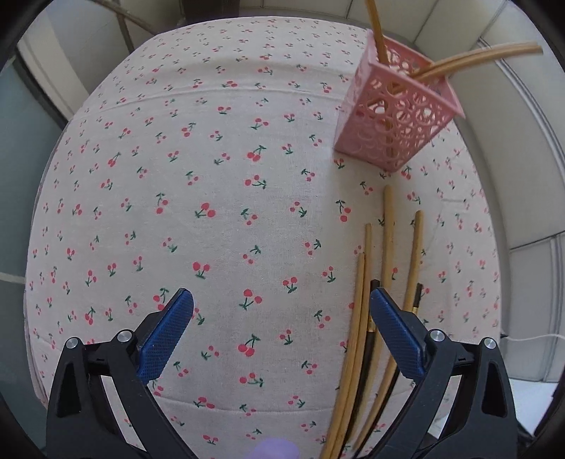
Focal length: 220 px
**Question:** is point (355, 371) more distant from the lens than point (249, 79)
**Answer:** no

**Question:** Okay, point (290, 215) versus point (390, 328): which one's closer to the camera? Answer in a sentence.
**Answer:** Point (290, 215) and point (390, 328) differ in depth, and the closer of them is point (390, 328).

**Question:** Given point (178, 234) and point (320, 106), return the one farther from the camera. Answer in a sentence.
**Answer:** Of point (178, 234) and point (320, 106), the more distant from the viewpoint is point (320, 106).

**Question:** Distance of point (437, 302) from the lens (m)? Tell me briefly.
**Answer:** By my estimate, point (437, 302) is 0.162 m from the camera.

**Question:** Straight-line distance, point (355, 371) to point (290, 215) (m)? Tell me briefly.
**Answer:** Between point (355, 371) and point (290, 215), the distance is 0.136 m.

